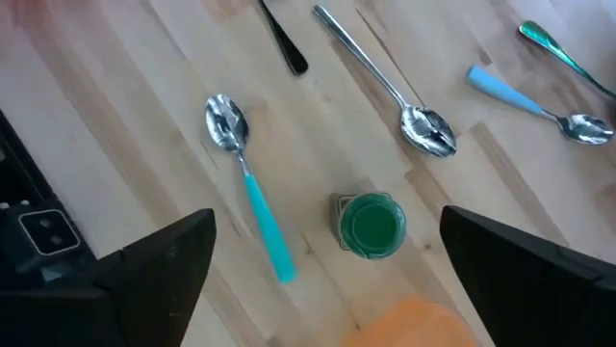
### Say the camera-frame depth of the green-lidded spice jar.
210 millimetres

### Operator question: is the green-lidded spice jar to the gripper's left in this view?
no

